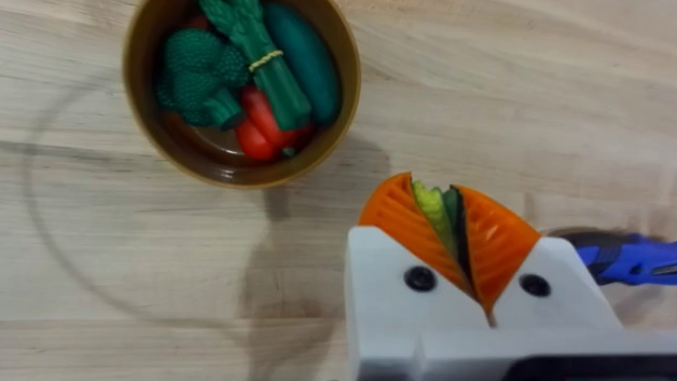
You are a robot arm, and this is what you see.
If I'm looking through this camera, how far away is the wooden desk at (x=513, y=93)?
0.405 m
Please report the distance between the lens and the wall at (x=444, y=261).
no wall visible
